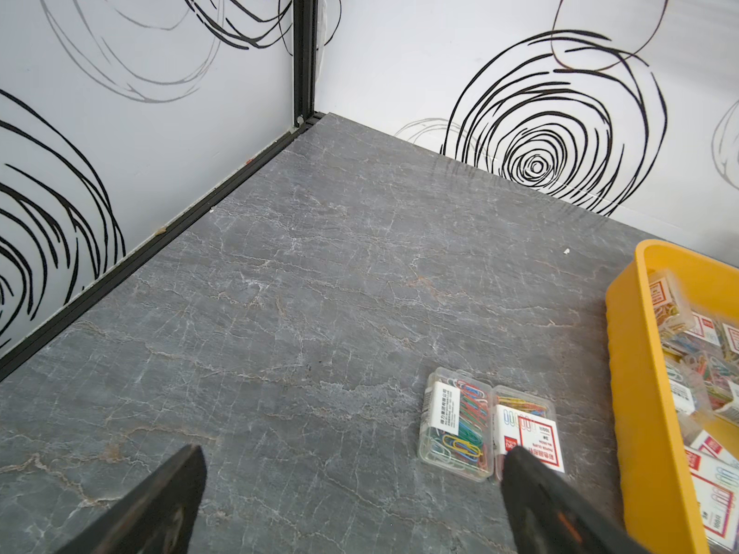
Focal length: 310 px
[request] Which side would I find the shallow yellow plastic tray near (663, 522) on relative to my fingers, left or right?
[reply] Going by the photo, right.
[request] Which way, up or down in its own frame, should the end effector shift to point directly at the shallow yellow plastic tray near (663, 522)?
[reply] Go down.
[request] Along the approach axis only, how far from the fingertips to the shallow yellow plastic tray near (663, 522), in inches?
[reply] About 1.8 in.
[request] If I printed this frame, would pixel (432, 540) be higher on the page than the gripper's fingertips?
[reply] No.
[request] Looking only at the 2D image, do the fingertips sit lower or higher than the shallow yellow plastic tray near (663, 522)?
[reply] The fingertips are higher in the 2D image.
